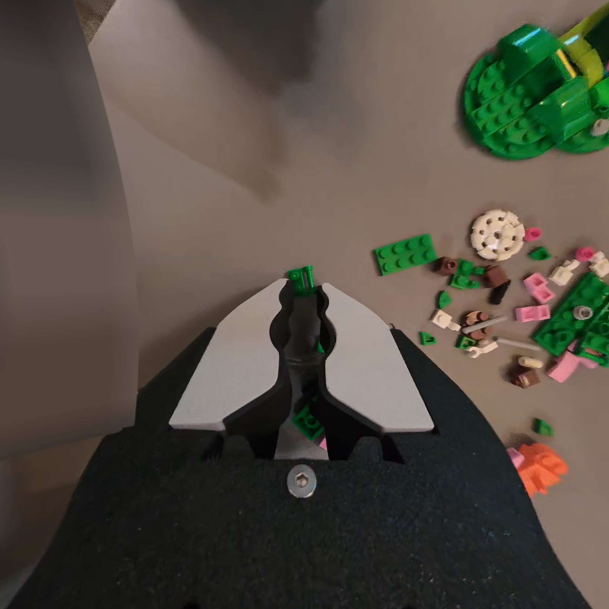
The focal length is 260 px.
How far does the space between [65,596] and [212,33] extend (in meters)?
0.23

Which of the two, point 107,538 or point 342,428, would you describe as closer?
point 107,538

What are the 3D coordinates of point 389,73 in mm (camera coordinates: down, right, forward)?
(-133, 49, 147)

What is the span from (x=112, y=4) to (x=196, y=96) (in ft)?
0.24

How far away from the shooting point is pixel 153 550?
41mm

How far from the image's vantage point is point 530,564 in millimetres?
43

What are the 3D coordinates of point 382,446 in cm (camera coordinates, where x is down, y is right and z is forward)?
(3.4, 1.9, 6.2)

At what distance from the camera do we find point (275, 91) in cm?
14.8

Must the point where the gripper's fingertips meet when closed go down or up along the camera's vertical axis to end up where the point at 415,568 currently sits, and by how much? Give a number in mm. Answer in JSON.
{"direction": "down", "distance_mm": 51}

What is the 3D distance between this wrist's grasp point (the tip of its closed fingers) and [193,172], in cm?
9.4

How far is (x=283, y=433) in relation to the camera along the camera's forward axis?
14.9 centimetres

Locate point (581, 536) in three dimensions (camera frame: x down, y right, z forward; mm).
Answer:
(132, 157, 145)

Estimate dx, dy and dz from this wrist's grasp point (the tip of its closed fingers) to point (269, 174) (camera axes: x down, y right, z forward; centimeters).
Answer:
(-6.5, -2.1, 0.5)

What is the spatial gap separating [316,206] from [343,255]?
0.03 m

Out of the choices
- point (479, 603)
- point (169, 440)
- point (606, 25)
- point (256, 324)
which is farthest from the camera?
point (606, 25)

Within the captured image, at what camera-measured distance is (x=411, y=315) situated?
147 millimetres

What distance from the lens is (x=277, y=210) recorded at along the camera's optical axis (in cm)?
14.8

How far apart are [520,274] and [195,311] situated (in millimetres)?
189

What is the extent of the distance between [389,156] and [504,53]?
0.08 meters

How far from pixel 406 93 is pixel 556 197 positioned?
104 millimetres

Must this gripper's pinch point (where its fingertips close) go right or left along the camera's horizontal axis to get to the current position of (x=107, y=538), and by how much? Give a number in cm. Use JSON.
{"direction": "left", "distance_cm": 3.3}

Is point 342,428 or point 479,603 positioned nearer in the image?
point 479,603

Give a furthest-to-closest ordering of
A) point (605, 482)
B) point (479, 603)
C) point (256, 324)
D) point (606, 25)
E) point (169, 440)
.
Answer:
1. point (605, 482)
2. point (606, 25)
3. point (256, 324)
4. point (169, 440)
5. point (479, 603)

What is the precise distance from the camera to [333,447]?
0.472 ft

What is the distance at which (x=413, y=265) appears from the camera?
0.470ft

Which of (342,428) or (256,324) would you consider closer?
(342,428)

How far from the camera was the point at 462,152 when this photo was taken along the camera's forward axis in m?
0.15
